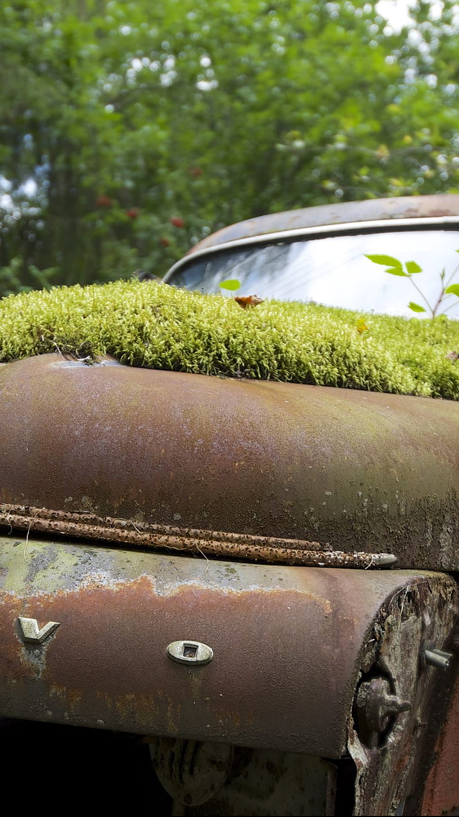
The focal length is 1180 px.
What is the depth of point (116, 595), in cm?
82.0
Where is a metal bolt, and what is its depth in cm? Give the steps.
Pixel: (377, 709)
Opposite edges: (369, 747), (383, 678)
Apparent size = sqrt((383 - 369)^2 + (747 - 678)^2) = 70 px
Physical size: about 4.8 cm
Depth = focal length * physical size / apparent size = 1180 * 4.8 / 70 = 80.9 cm
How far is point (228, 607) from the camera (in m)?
0.818
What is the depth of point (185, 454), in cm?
86.7
